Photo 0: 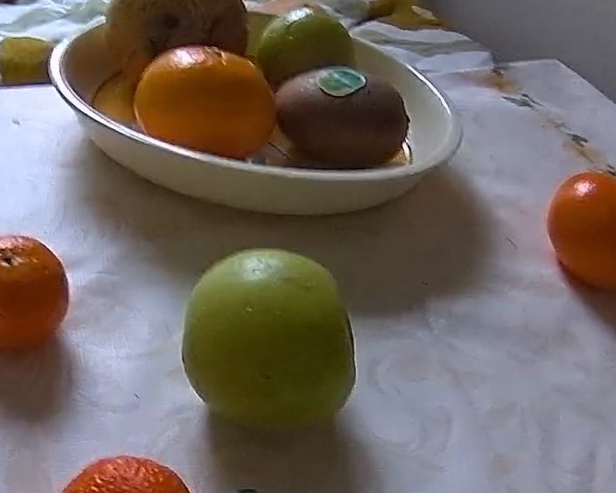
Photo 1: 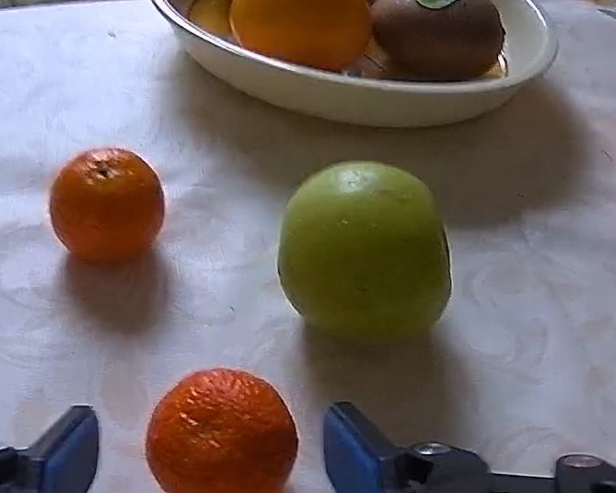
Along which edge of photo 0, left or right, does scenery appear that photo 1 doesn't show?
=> right
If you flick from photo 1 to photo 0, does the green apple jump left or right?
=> left
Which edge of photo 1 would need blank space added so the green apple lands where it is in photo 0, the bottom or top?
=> top
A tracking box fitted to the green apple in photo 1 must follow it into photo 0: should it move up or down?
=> down
